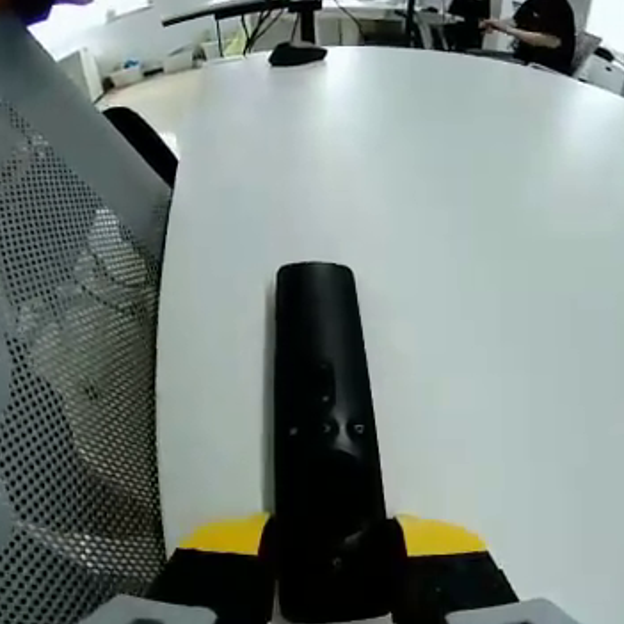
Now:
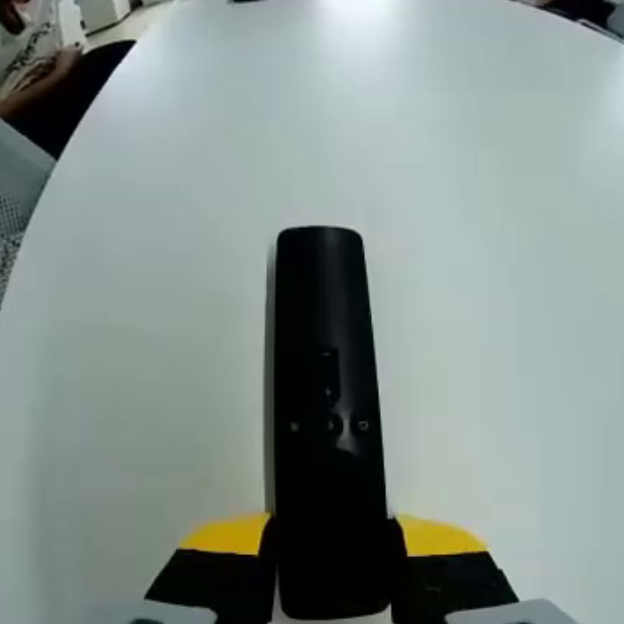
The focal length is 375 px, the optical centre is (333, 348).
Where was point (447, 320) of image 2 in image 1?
[588, 291]
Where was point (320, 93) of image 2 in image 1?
[421, 143]
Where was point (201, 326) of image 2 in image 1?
[440, 305]
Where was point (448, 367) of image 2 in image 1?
[601, 318]
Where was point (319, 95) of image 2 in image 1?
[420, 144]
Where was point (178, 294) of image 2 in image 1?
[406, 283]
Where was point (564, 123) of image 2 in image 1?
[584, 161]
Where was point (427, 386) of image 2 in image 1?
[597, 330]
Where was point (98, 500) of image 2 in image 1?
[395, 471]
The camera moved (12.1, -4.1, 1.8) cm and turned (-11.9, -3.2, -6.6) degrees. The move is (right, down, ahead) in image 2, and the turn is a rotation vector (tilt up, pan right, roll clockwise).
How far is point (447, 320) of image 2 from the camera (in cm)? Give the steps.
In image 1: (588, 291)
Lens distortion: too large to triangulate
Depth by eye ≈ 15.0 cm
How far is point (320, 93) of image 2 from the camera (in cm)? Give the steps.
In image 1: (421, 143)
Lens distortion: too large to triangulate
Depth by eye ≈ 21.7 cm
